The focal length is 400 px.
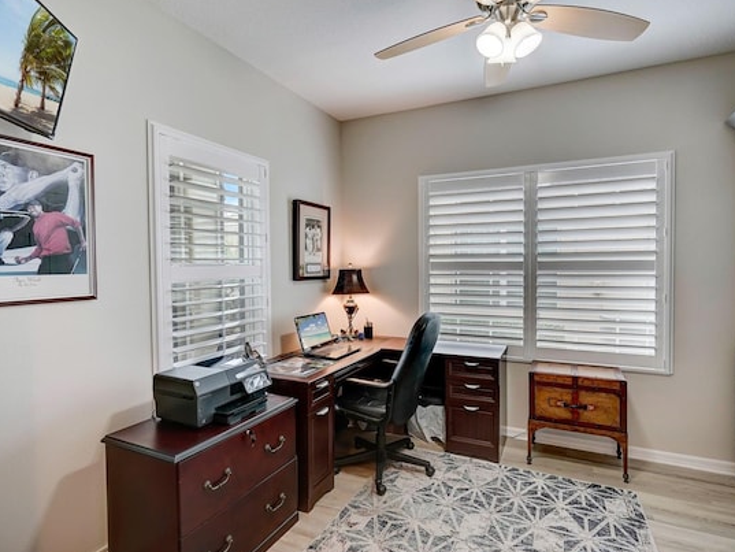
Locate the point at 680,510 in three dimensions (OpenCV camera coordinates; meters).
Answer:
(1.83, 1.37, 2.29)

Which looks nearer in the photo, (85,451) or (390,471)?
(85,451)

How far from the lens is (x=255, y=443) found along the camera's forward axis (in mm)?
2017

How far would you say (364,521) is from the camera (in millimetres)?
2276

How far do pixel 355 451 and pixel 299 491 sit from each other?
2.51ft

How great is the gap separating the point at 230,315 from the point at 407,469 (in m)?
1.63

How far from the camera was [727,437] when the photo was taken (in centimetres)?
266

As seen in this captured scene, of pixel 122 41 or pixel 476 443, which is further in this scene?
pixel 476 443

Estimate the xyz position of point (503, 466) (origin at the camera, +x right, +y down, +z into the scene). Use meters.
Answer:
(0.97, 1.35, 2.83)

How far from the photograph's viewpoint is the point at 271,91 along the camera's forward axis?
9.92ft

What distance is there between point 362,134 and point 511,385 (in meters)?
2.66

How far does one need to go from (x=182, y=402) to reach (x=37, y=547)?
0.79 metres

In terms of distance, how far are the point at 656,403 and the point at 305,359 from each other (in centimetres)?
255

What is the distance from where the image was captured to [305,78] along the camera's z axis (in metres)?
3.03

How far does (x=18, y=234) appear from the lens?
1.66 meters

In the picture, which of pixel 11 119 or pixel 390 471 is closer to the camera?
pixel 11 119

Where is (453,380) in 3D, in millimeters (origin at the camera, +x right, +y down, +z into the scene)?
(660, 788, 3025)

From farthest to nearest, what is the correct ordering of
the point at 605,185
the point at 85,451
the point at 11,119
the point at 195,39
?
the point at 605,185
the point at 195,39
the point at 85,451
the point at 11,119

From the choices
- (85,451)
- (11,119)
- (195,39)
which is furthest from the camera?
(195,39)

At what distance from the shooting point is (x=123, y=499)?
5.76 ft

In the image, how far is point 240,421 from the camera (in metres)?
1.95

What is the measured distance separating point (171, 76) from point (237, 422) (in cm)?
190

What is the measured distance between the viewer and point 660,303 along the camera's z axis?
281 cm
